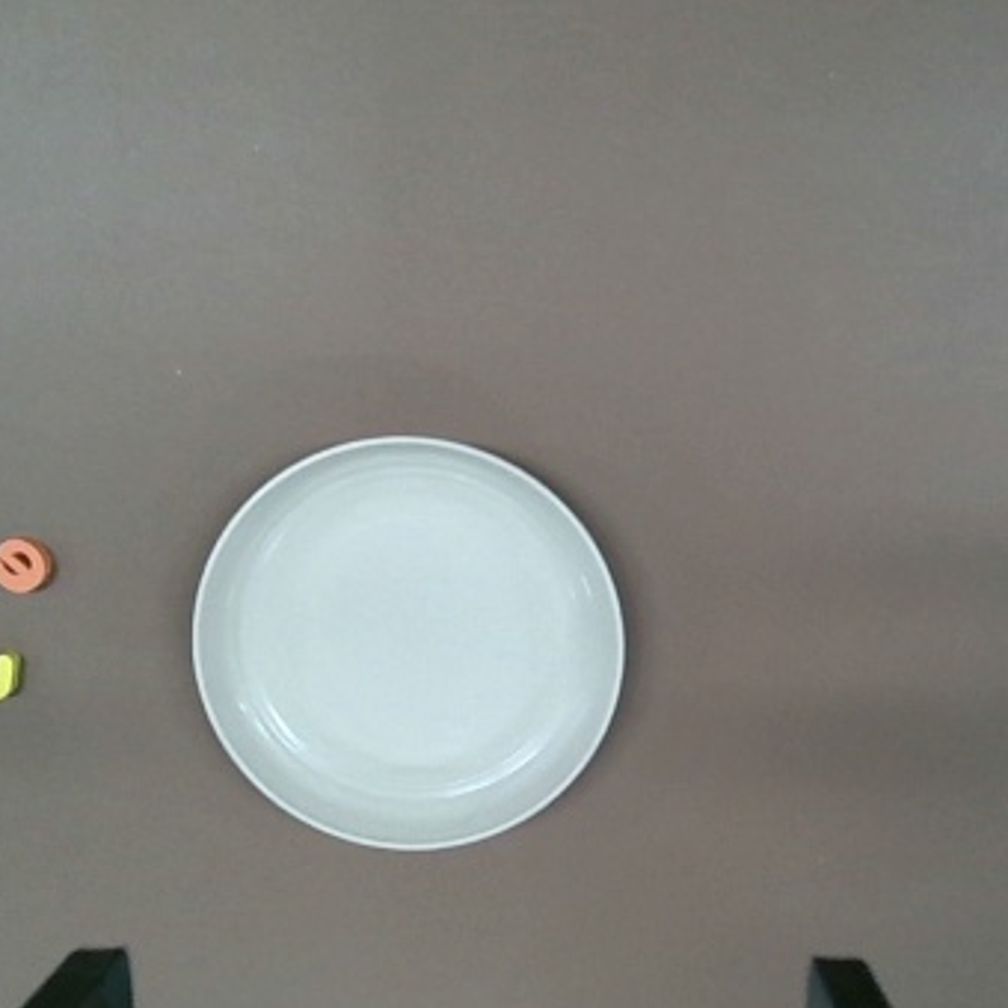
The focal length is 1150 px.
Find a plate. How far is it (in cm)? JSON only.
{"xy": [407, 618], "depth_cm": 55.0}
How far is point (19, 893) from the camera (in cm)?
58.7
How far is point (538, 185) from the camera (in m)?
0.509
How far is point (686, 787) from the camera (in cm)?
57.3
